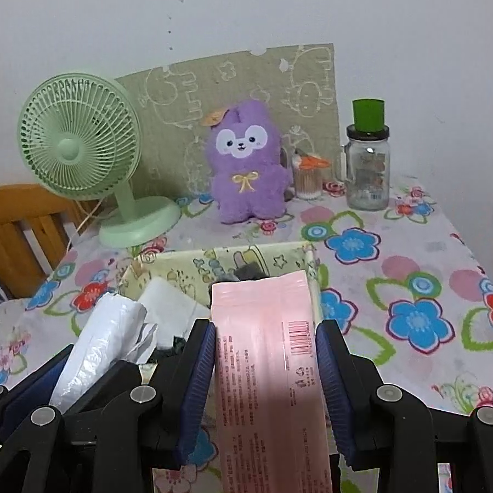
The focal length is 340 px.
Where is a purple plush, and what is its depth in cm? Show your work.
Location: (250, 181)
Opposite edges: (211, 166), (279, 156)
Size in pixels = √((279 - 211)² + (166 - 156)²) = 69 px
True size ≈ 12.1 cm
Distance from the camera = focal length × true size / size in pixels = 340 × 12.1 / 69 = 59.6 cm
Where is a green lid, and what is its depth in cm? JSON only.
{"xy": [366, 109], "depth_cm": 47.7}
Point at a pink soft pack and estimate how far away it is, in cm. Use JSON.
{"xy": [268, 389], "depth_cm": 11.2}
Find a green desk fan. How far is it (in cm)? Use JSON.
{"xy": [77, 124], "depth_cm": 41.0}
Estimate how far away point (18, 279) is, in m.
0.854
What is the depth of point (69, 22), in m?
0.500
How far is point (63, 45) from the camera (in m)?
0.529
